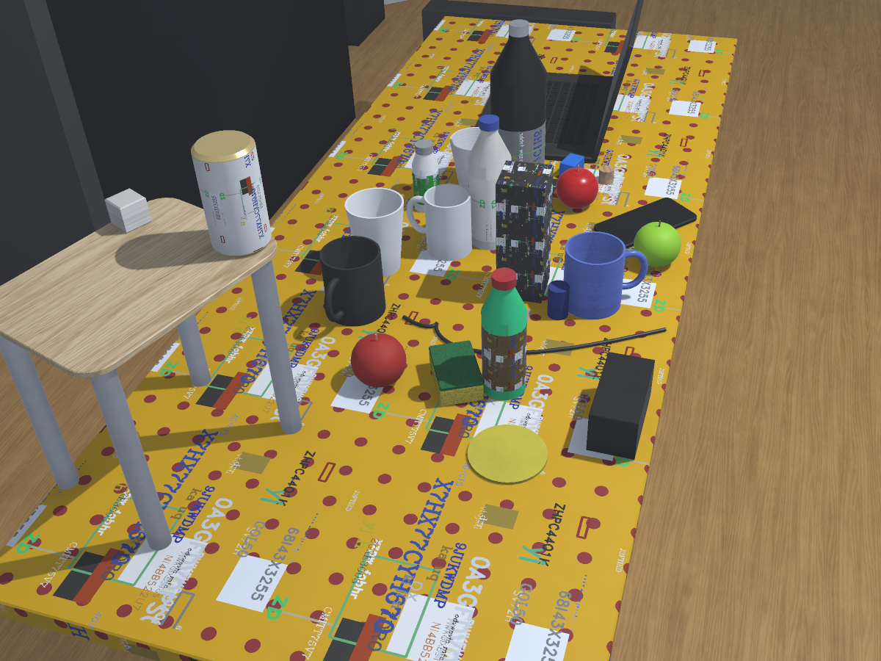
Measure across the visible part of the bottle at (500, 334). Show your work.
Real size ≈ 5.5 cm
Edge pixels: (481, 334), (526, 334)
Size in the image = 526 - 481 = 45 px
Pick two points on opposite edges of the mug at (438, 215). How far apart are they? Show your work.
Real size ≈ 11.6 cm
Edge pixels: (438, 185), (440, 259)
Size in the image = √((440 - 438)² + (259 - 185)²) = 74 px
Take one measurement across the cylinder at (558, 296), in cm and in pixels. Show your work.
Real size ≈ 5.6 cm
Edge pixels: (557, 319), (559, 281)
Size in the image = √((559 - 557)² + (319 - 281)²) = 38 px
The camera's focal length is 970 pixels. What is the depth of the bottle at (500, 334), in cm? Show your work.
Depth = focal length × real size / size in the image = 970 × 5.5 / 45 = 118.6 cm
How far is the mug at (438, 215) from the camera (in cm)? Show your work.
Depth = focal length × real size / size in the image = 970 × 11.6 / 74 = 152.1 cm
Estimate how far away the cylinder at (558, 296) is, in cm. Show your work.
Depth = focal length × real size / size in the image = 970 × 5.6 / 38 = 142.9 cm
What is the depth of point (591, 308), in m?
1.37
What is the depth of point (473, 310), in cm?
140.9
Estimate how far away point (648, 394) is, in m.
1.21
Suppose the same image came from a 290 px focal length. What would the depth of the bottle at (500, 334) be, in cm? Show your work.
Depth = focal length × real size / size in the image = 290 × 5.5 / 45 = 35.4 cm
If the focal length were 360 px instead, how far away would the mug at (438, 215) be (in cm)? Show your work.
Depth = focal length × real size / size in the image = 360 × 11.6 / 74 = 56.4 cm
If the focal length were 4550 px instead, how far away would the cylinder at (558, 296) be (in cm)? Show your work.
Depth = focal length × real size / size in the image = 4550 × 5.6 / 38 = 670.5 cm
